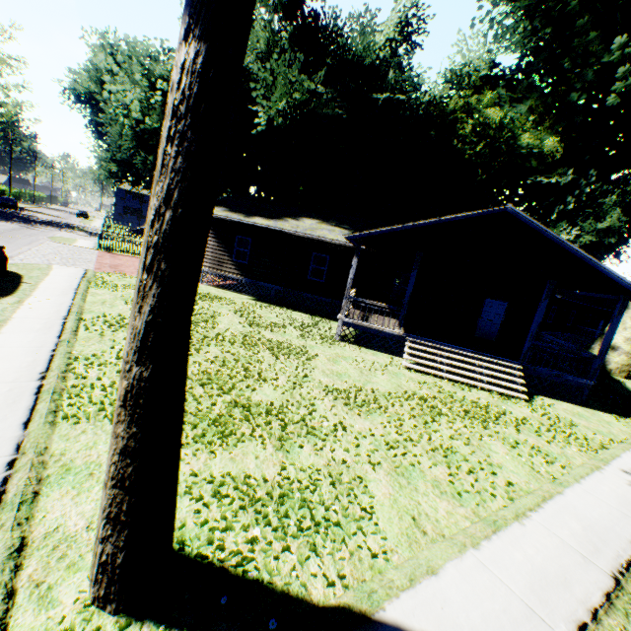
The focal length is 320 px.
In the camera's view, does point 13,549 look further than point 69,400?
No

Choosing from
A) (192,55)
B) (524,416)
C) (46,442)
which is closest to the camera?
(192,55)

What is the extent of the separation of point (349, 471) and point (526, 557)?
8.83 ft

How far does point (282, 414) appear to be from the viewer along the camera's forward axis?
686cm

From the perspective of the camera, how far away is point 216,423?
6.06 metres

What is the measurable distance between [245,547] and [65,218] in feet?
225

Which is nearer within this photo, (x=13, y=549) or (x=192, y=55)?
(x=192, y=55)

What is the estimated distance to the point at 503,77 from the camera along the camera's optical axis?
29781 millimetres

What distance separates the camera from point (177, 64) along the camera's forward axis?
2.13 meters

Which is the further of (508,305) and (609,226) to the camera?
(609,226)

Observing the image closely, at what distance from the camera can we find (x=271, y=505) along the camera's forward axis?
4.45 metres

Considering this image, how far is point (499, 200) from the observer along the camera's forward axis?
94.5ft

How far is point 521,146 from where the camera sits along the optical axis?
22.8 metres

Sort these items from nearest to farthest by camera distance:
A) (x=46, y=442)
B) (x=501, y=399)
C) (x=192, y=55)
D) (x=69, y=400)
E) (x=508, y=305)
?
(x=192, y=55) < (x=46, y=442) < (x=69, y=400) < (x=501, y=399) < (x=508, y=305)

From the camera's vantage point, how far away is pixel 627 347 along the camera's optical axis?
2047 centimetres

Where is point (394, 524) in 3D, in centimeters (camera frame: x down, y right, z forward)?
(305, 116, 461)

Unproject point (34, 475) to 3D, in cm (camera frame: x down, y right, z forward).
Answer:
(204, -358, 401)

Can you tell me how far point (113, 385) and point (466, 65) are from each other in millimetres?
36779

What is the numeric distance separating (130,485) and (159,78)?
2535 cm

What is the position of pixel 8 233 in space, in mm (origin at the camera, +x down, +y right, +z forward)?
(-6201, -23134, 23766)

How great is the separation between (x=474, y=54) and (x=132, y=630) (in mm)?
44638

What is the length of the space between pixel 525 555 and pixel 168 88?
971 inches

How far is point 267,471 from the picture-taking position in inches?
200
